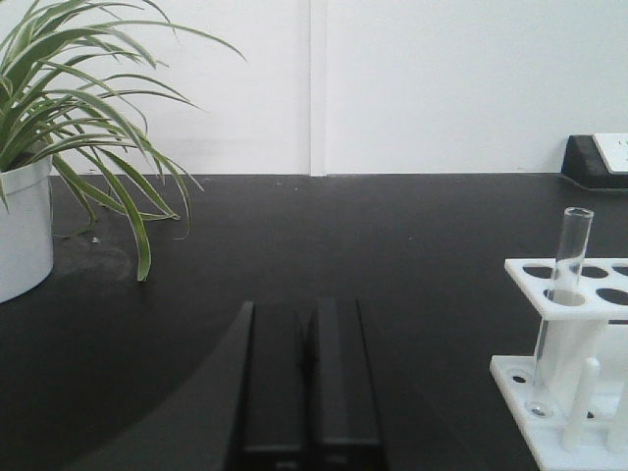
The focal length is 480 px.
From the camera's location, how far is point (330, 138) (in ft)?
2.75

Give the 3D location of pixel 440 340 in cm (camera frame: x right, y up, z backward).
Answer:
(11.7, -10.7, -41.9)

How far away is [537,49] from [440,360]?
24.00 inches

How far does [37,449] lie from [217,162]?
59.2 centimetres

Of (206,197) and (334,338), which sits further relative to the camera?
(206,197)

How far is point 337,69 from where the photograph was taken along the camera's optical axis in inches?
31.30

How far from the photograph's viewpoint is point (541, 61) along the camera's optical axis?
31.23 inches

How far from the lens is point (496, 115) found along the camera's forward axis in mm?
826

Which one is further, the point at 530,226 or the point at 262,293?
the point at 530,226

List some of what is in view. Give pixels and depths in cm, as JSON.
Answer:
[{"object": "rack", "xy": [549, 387], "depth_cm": 33.8}, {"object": "potted spider plant", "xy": [39, 137], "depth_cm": 45.4}]

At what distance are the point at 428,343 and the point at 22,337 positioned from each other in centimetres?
34.9

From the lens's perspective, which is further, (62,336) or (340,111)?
(340,111)

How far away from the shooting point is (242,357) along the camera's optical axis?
0.09m

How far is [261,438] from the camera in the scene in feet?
0.25

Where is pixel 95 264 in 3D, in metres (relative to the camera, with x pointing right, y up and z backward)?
(-0.232, -0.055, -0.545)

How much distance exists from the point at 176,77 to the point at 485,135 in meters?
0.53

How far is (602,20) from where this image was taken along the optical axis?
769mm

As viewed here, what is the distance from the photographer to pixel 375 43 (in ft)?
2.56
